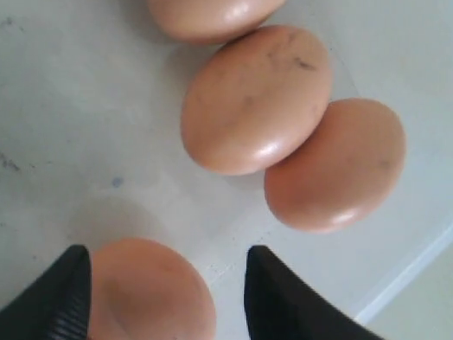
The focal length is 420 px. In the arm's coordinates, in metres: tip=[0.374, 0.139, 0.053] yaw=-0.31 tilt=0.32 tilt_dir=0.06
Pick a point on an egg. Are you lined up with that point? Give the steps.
Egg: at (149, 304)
Going straight down, the gripper lands at: (145, 232)
Gap right in the image ≈ -0.004 m
Gap up in the image ≈ -0.015 m
Image right, in the arm's axes = (cos(yaw), sin(yaw)) = (cos(-0.31), sin(-0.31)) = (0.952, -0.305)
Image up, in the arm's axes = (-sin(yaw), cos(yaw)) = (0.305, 0.952)
Move = gap right · image right + gap up · image up = -0.004 · (0.952, -0.305) + (-0.015) · (0.305, 0.952) = (-0.008, -0.013) m
Target = tip + move = (0.374, 0.139) + (-0.008, -0.013) = (0.366, 0.126) m
Distance to move = √((-0.008)² + (-0.013)²) = 0.015 m
Lined up (within 0.02 m)? 0.015 < 0.02, so yes
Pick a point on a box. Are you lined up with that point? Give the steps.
Box: at (3, 128)
Going straight down, the gripper lands at: (145, 232)
Gap right in the image ≈ -0.045 m
Gap up in the image ≈ 0.034 m
Image right, in the arm's axes = (cos(yaw), sin(yaw)) = (cos(-0.31), sin(-0.31)) = (0.952, -0.305)
Image up, in the arm's axes = (-sin(yaw), cos(yaw)) = (0.305, 0.952)
Move = gap right · image right + gap up · image up = -0.045 · (0.952, -0.305) + 0.034 · (0.305, 0.952) = (-0.032, 0.046) m
Target = tip + move = (0.374, 0.139) + (-0.032, 0.046) = (0.342, 0.185) m
Distance to move = √((-0.032)² + 0.046²) = 0.056 m
Lined up (within 0.02 m)? 0.056 ≥ 0.02, so no
